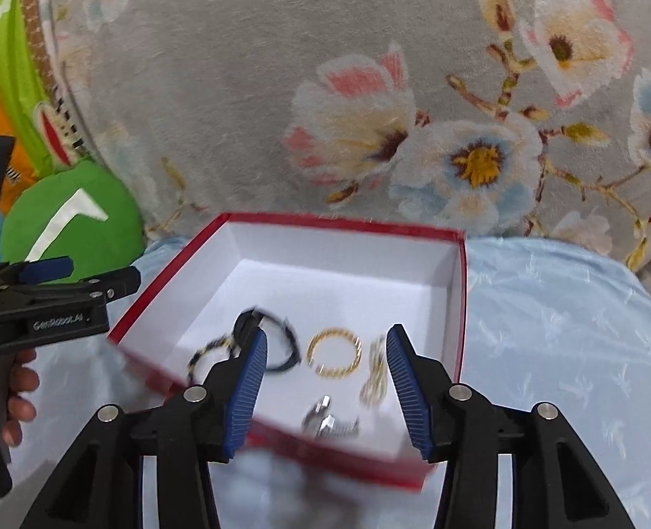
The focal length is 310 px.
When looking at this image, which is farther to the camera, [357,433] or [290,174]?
[290,174]

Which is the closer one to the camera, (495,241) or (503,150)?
(503,150)

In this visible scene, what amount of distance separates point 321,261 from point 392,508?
31.0cm

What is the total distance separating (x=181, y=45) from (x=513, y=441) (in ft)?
1.600

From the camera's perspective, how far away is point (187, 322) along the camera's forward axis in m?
0.377

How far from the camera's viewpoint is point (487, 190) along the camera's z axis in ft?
1.210

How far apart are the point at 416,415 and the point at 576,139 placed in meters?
0.410

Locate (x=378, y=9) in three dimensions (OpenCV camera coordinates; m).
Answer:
(0.056, -0.269, 0.238)

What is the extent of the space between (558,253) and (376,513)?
416 millimetres

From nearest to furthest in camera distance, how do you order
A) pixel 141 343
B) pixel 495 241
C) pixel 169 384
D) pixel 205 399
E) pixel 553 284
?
pixel 205 399 < pixel 169 384 < pixel 141 343 < pixel 553 284 < pixel 495 241

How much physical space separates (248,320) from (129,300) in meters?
0.272

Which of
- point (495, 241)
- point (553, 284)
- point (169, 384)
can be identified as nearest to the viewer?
point (169, 384)

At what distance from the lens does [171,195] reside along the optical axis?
1.666ft

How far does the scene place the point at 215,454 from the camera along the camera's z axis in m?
0.063

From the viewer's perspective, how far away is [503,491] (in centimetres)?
17.8

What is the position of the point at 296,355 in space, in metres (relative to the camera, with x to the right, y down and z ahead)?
(-0.031, 0.095, 0.312)

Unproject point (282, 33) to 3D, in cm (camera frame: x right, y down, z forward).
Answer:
(-5.0, -26.5, 27.9)

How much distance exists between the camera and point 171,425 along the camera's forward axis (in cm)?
6.1

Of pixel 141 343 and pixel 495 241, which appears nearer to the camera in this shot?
pixel 141 343

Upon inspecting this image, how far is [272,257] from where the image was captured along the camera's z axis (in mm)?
444

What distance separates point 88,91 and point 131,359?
502mm

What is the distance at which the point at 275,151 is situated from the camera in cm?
40.7

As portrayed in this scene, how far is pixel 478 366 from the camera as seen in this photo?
0.295m
